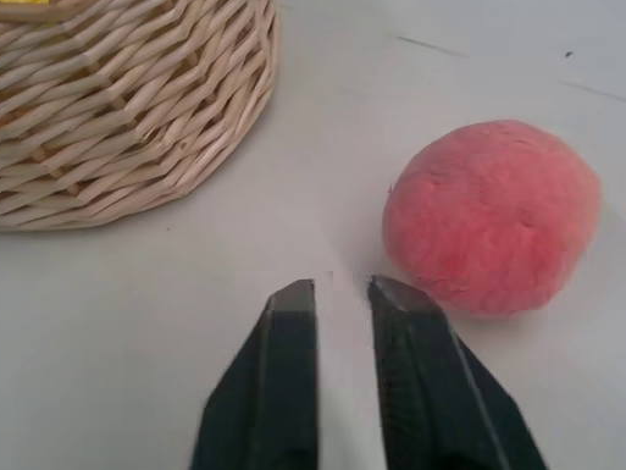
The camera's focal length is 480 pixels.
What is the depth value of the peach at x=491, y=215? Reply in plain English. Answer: About 0.135 metres.
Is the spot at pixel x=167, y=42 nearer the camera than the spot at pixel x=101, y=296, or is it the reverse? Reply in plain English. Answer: The spot at pixel x=167, y=42 is the nearer one.
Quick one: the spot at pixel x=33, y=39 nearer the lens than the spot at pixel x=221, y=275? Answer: yes
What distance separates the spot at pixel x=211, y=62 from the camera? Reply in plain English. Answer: It's 0.188 metres away.
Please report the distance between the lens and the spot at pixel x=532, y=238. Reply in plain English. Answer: It's 0.134 metres away.
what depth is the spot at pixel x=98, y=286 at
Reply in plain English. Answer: The camera is 0.203 metres from the spot at pixel x=98, y=286.
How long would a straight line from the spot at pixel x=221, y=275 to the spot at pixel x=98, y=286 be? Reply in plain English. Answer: About 0.054 metres, straight-line.
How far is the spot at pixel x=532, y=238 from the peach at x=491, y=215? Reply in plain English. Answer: About 0.013 metres apart.
